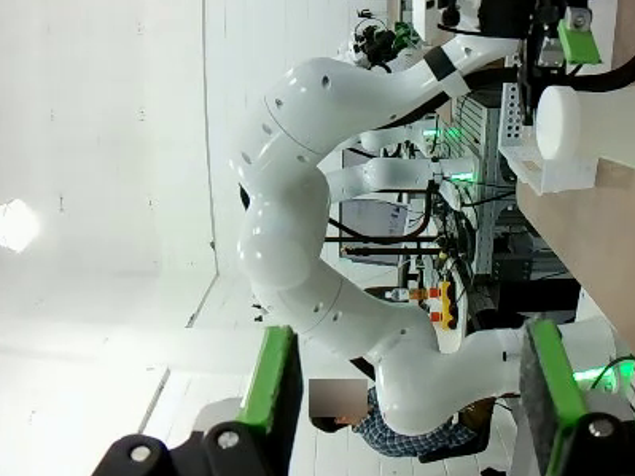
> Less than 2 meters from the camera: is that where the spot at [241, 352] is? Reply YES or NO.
NO.
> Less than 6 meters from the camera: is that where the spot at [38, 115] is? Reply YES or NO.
YES.
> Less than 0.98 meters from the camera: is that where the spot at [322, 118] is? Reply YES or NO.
YES.
